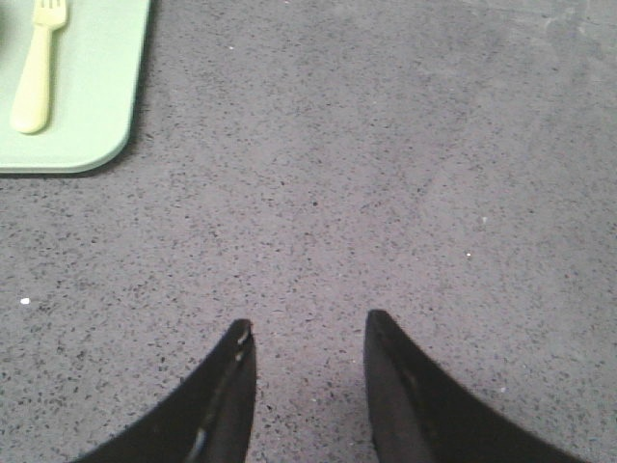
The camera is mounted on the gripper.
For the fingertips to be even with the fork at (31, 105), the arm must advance 24.2 cm.
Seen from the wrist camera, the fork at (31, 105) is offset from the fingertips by 19.6 cm to the left.
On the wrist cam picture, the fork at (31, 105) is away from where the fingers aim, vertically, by 2.9 cm up.
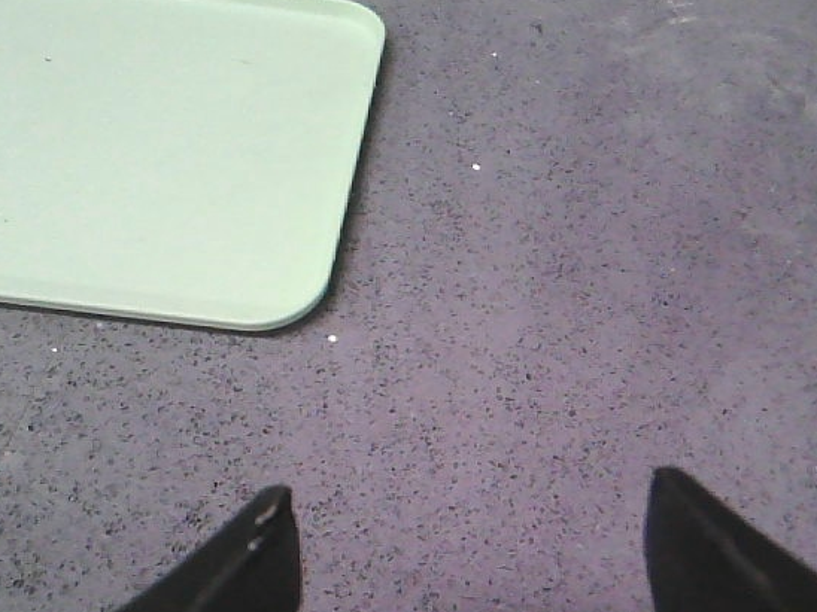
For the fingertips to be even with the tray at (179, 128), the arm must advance 33.5 cm.
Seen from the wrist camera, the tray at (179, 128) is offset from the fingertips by 16.8 cm to the left.
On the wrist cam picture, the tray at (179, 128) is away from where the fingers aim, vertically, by 3.1 cm up.
